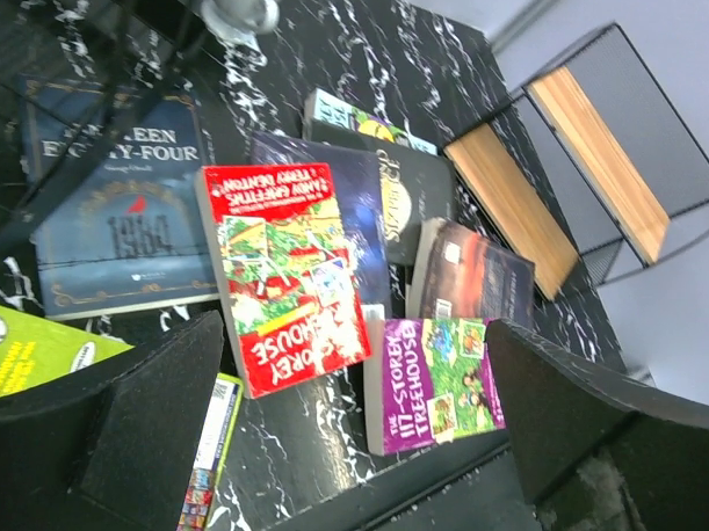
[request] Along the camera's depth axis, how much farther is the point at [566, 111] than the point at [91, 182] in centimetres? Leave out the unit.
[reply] 23.0
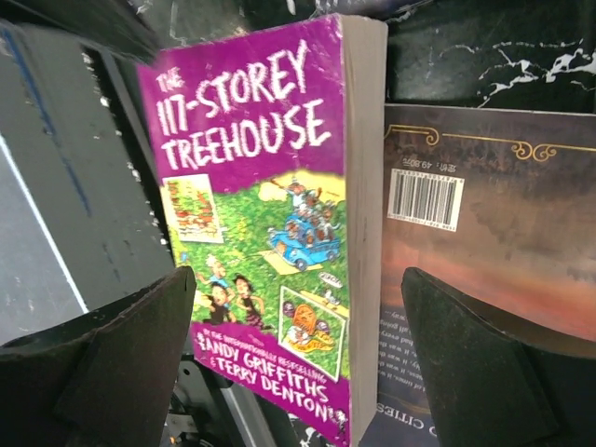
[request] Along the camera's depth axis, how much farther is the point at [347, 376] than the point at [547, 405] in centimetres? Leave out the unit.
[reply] 10.7
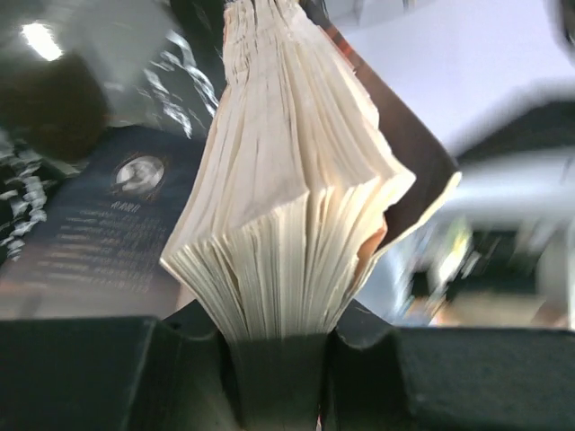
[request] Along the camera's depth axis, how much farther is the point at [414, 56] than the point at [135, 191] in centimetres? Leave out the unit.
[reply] 41.0
